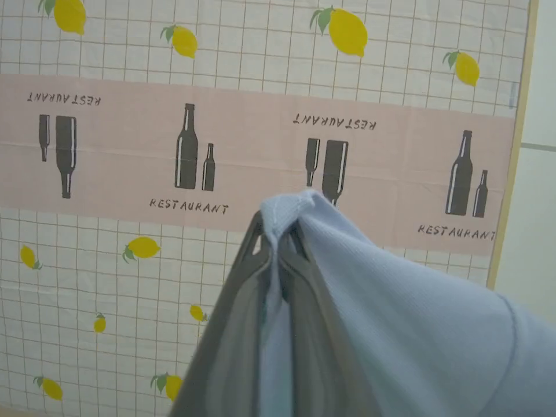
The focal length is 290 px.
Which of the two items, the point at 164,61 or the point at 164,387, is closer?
the point at 164,61

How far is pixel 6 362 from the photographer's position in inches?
26.25

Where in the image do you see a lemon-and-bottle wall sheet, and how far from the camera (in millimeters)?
(125,144), 590 millimeters

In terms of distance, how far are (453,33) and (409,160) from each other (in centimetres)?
27.8

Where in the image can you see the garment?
(416,324)

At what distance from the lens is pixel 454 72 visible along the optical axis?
0.594 m

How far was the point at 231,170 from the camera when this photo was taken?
1.991 feet

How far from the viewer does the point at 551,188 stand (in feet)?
2.622

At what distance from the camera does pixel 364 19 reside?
0.571 meters

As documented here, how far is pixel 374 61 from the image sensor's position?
0.585 metres

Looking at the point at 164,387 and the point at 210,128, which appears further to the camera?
the point at 164,387

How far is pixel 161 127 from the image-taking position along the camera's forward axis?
23.12 inches

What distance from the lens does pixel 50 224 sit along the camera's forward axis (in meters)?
0.613

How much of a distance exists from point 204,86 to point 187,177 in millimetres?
197

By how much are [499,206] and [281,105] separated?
529 millimetres

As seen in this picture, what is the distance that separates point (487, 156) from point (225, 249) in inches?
23.99

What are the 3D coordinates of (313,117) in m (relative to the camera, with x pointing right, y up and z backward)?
(0.075, 0.194, -0.597)

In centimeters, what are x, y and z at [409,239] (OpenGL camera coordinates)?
(29.1, -6.8, -64.2)
